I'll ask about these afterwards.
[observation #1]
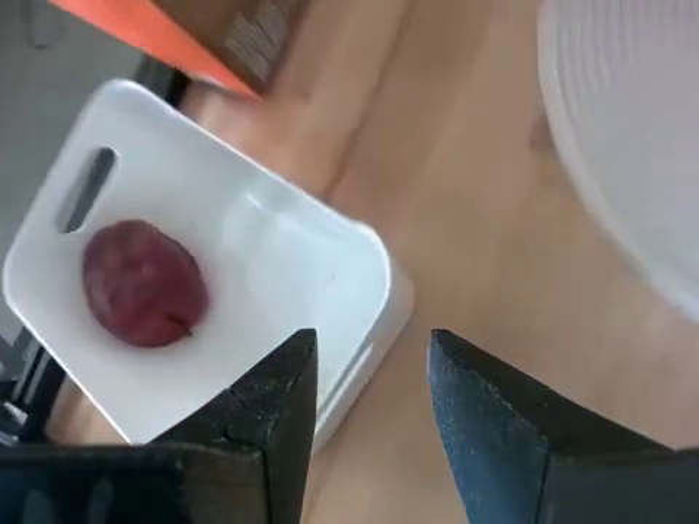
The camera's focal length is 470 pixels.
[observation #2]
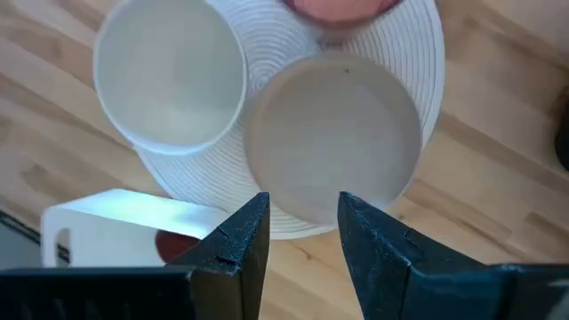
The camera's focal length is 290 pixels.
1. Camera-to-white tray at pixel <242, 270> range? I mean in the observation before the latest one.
29.8 cm
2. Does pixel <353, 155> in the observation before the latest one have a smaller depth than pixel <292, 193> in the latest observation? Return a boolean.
true
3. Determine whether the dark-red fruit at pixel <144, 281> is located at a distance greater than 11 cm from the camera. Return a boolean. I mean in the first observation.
true
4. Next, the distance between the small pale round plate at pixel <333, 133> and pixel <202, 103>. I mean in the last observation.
15.1 cm
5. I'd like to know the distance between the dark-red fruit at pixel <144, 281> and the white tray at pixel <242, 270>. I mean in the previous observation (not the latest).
6.2 cm
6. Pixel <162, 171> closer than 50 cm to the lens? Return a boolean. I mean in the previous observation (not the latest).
true
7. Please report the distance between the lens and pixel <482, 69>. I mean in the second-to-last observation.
25.9 cm
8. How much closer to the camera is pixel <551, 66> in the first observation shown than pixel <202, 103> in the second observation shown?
8.0 cm
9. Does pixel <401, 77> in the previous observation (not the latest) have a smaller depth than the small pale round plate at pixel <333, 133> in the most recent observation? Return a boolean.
true
